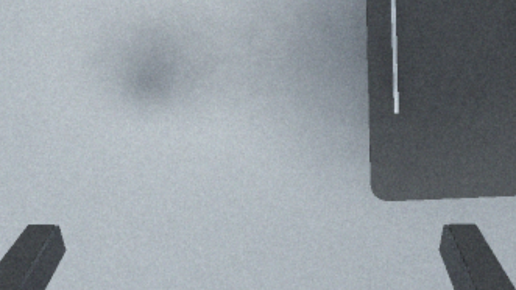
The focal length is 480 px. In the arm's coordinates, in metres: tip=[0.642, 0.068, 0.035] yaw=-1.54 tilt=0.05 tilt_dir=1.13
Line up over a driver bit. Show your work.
Driver bit: pixel (393, 17)
Spot straight below the gripper: (267, 125)
Offset right in the picture ≈ 0.046 m
Offset up in the picture ≈ 0.047 m
Picture right, in the arm's axes = (cos(yaw), sin(yaw)) = (cos(-1.54), sin(-1.54)) = (0.031, -1.000)
Picture up, in the arm's axes = (-sin(yaw), cos(yaw)) = (1.000, 0.031)
Move = offset right × picture right + offset up × picture up = 0.046 × (0.031, -1.000) + 0.047 × (1.000, 0.031) = (0.048, -0.045) m
Goal = tip + move = (0.642, 0.068) + (0.048, -0.045) = (0.690, 0.023) m
Distance to move = √(0.048² + (-0.045)²) = 0.066 m
Lined up already (within 0.02 m)? 0.066 ≥ 0.02, so no
